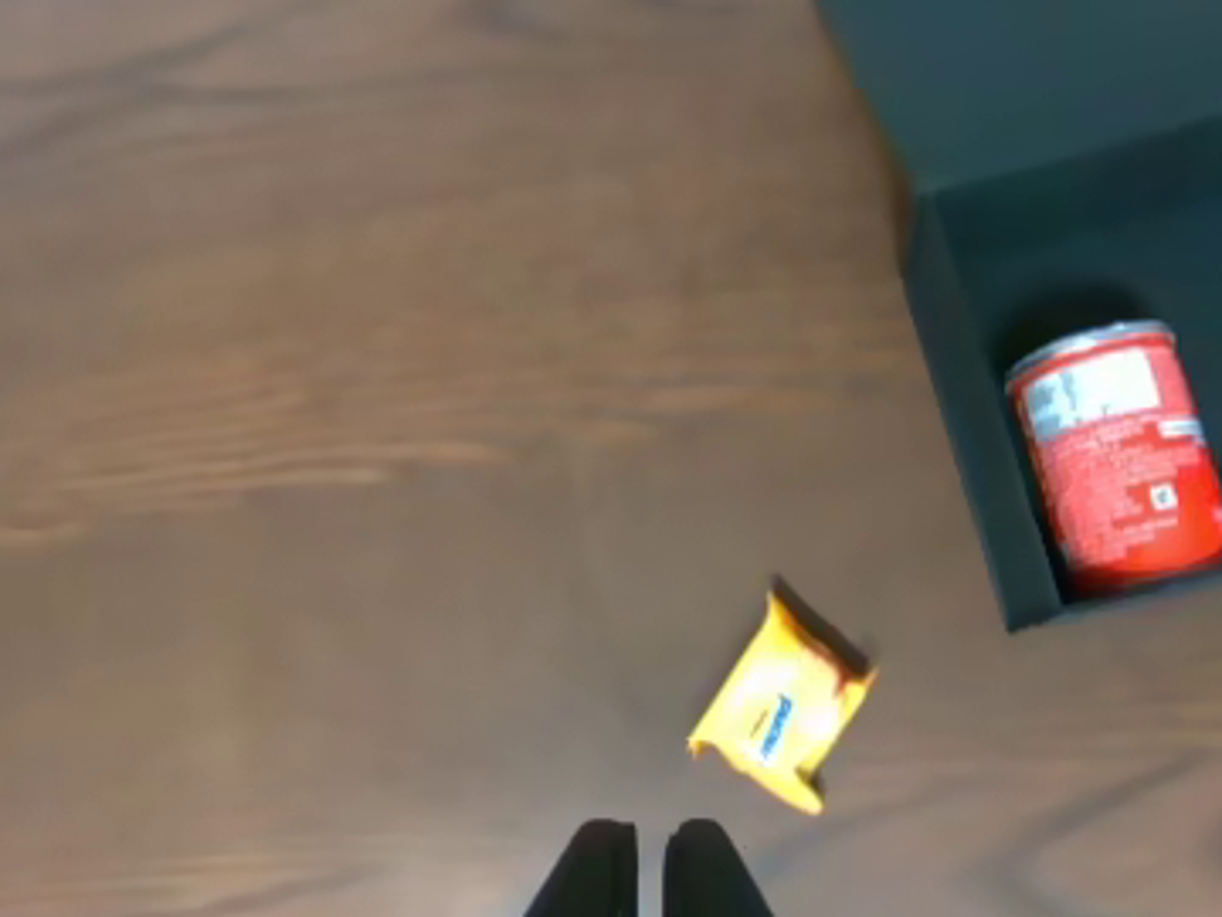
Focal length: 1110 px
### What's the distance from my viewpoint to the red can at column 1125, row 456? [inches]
16.9 inches

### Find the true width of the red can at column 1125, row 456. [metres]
0.065 metres

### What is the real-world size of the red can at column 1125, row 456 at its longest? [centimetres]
10.1 centimetres

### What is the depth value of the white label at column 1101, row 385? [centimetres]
43.8 centimetres

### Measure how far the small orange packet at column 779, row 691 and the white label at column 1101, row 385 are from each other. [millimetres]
181 millimetres

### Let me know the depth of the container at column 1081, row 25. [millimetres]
485 millimetres

